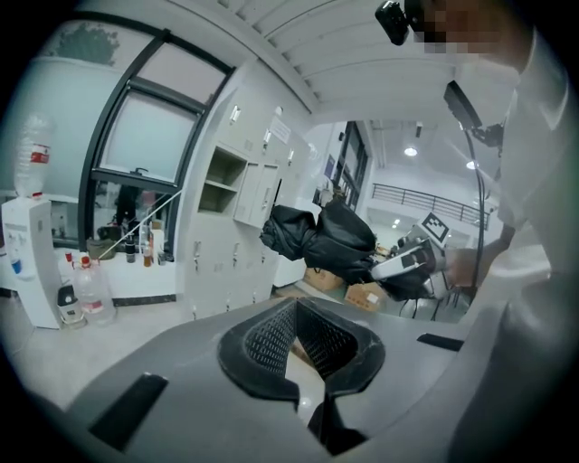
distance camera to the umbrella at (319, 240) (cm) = 23
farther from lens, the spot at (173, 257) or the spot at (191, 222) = spot at (173, 257)
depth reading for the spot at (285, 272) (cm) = 152
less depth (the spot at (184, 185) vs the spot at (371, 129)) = spot at (184, 185)
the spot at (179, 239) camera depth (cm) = 92
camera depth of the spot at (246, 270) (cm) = 114
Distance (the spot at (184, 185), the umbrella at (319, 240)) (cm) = 148
